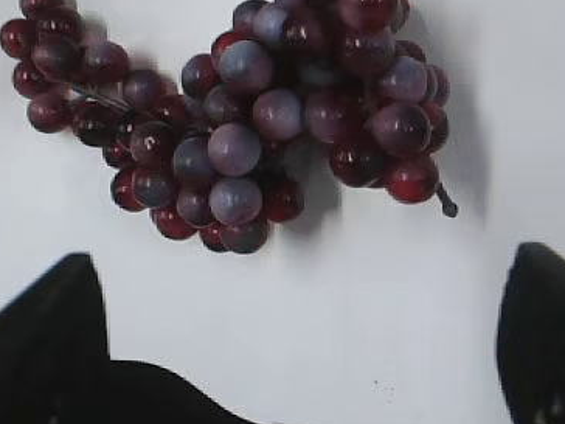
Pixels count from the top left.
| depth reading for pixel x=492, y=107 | 29.0 centimetres |
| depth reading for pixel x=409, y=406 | 31.0 centimetres |
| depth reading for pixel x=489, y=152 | 29.2 centimetres |
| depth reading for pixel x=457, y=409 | 30.5 centimetres |
